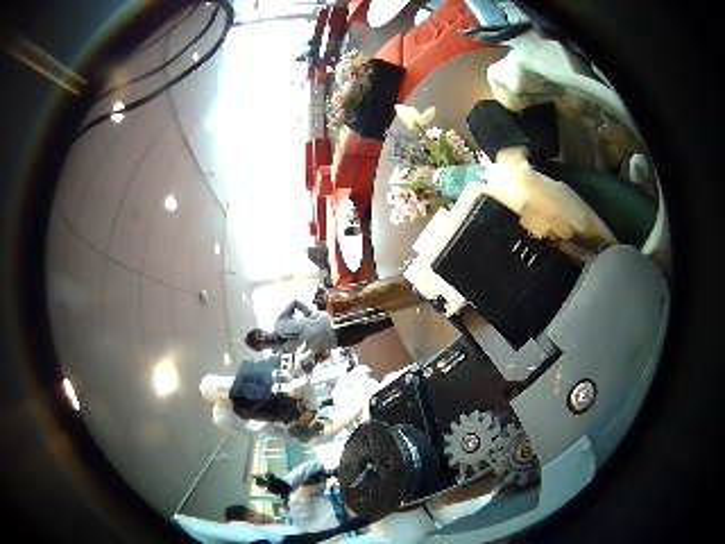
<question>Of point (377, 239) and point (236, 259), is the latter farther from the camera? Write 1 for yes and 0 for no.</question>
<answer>1</answer>
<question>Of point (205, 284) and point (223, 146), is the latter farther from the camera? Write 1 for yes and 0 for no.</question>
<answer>1</answer>
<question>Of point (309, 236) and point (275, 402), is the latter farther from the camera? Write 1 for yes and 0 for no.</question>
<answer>0</answer>
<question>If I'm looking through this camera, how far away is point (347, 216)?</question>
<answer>1.85 metres</answer>
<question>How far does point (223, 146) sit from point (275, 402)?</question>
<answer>5.58 metres</answer>
